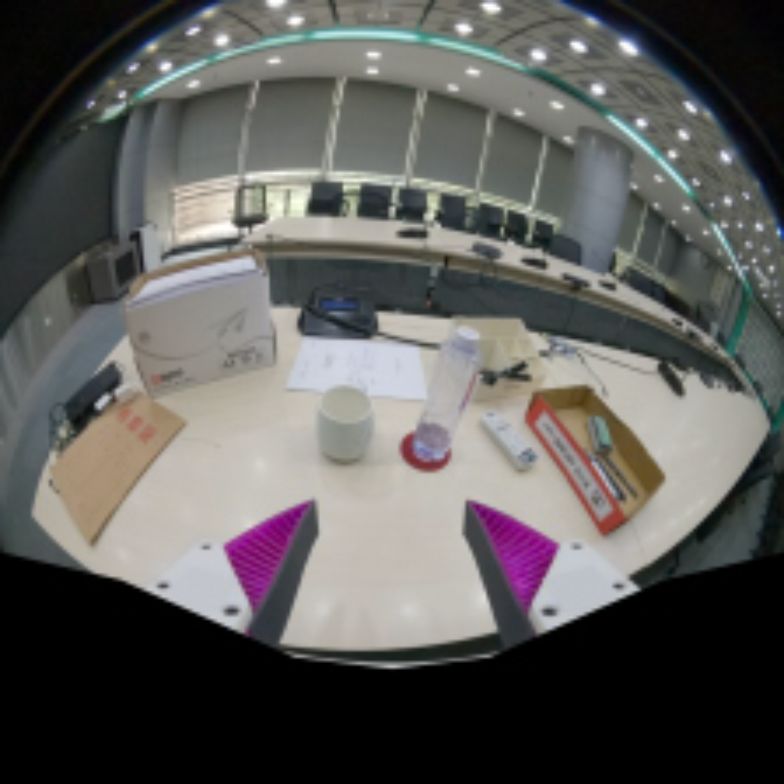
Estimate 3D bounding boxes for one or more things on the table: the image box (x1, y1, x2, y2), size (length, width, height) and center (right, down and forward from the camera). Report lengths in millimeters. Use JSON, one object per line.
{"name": "white ceramic cup", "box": [315, 385, 374, 462], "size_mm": [92, 84, 99], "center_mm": [-75, 57, 484]}
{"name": "white remote control", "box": [483, 413, 539, 469], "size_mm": [139, 48, 26], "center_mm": [222, 98, 557]}

